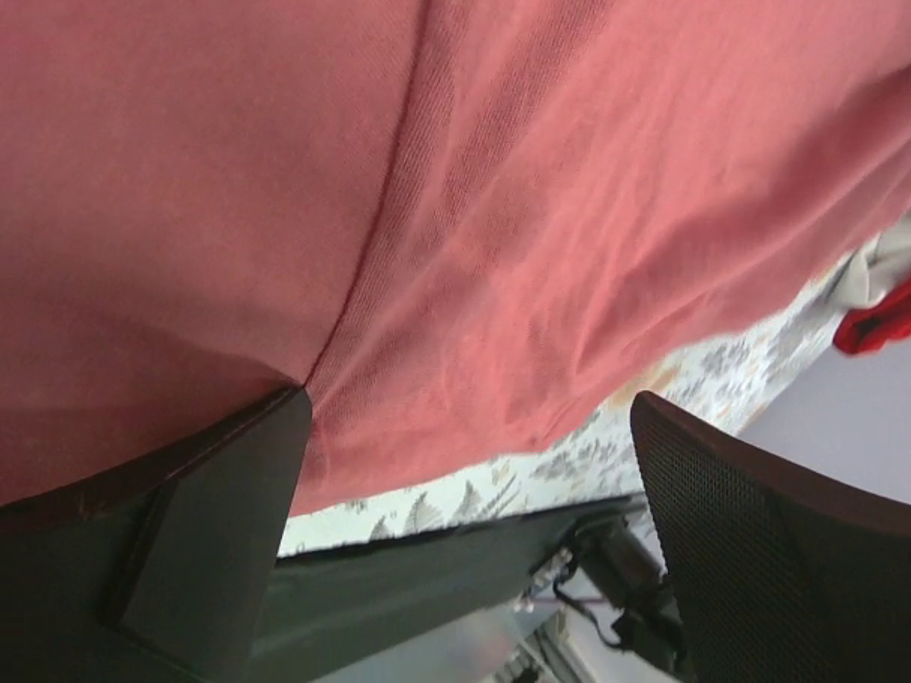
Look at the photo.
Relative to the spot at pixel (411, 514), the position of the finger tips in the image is higher.
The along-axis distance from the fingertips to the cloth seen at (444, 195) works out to 2.4cm.
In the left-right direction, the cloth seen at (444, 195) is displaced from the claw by 0.4cm to the left.
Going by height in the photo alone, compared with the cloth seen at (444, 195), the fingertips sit lower.
